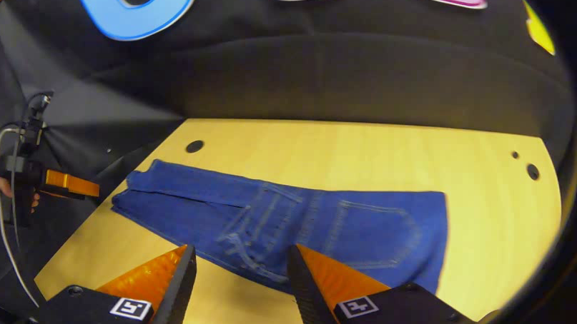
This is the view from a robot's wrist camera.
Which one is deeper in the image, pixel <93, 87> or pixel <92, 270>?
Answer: pixel <93, 87>
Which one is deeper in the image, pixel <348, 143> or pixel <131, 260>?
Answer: pixel <348, 143>
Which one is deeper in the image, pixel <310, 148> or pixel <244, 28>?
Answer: pixel <310, 148>
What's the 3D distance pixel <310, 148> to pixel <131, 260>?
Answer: 45.4 centimetres
